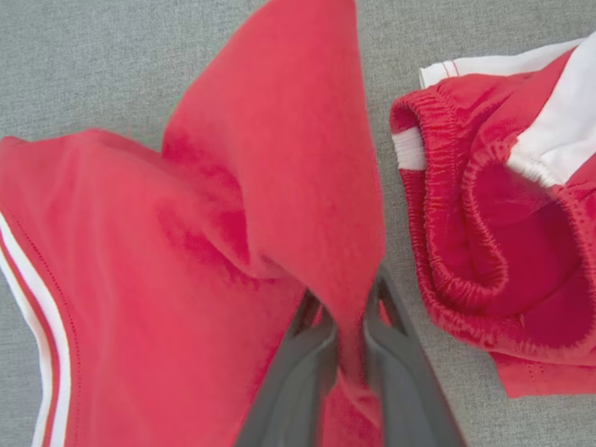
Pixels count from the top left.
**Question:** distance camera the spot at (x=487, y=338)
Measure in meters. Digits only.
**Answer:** 0.151

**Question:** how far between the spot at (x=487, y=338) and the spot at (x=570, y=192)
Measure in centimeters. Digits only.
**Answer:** 6.5

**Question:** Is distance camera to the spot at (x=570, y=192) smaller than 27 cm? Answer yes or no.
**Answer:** yes

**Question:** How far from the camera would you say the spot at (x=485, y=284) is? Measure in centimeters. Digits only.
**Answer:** 15.0

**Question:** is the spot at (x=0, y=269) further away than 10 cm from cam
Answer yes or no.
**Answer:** yes

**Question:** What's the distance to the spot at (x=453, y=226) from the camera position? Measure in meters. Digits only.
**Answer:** 0.158

